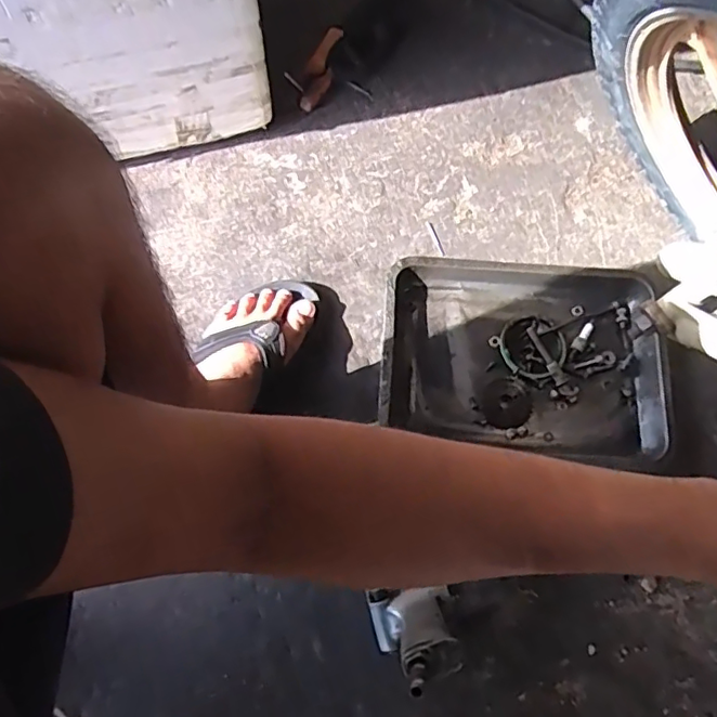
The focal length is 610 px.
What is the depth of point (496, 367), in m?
0.72
